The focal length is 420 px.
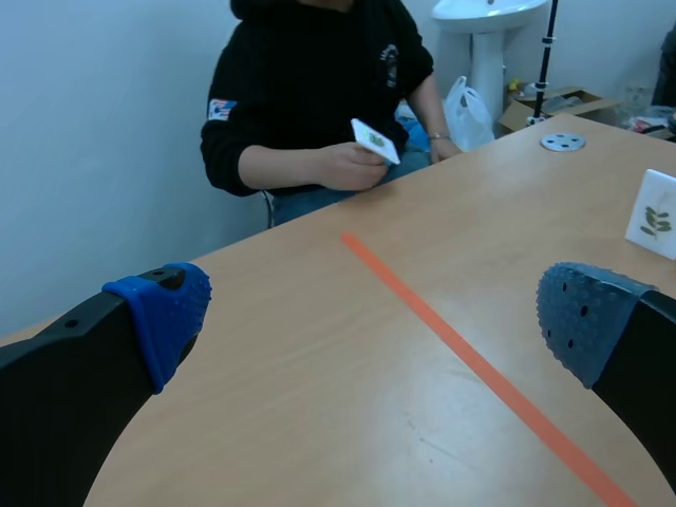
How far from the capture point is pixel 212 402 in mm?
440

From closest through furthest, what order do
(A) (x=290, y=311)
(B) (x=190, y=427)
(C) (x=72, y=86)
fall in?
(B) (x=190, y=427) → (A) (x=290, y=311) → (C) (x=72, y=86)

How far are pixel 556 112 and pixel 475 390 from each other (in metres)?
2.142

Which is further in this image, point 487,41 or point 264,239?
point 487,41

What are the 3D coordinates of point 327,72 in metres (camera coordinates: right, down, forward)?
(-0.028, -0.388, 0.847)

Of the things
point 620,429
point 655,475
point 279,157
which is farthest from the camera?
point 279,157

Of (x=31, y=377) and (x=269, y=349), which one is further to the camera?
(x=269, y=349)

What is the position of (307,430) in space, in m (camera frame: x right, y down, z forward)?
(-0.032, 0.163, 0.400)

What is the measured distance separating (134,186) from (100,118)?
0.159 m

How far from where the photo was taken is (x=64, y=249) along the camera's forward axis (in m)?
0.897

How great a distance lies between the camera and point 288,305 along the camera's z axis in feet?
1.775

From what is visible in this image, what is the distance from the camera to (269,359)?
47.5 cm

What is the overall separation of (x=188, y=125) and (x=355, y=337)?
746 mm

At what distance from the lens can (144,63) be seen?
0.865m

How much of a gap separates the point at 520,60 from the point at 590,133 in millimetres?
1975

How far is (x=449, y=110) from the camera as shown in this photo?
205.6 centimetres

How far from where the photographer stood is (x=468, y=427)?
0.378 meters

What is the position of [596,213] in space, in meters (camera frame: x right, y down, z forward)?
(0.369, -0.069, 0.596)

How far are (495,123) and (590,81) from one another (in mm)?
594

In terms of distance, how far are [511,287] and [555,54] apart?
239.1 cm

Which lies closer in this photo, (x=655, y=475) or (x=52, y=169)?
(x=655, y=475)

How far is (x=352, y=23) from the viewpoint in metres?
0.823

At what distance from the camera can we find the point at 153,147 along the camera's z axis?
944 mm
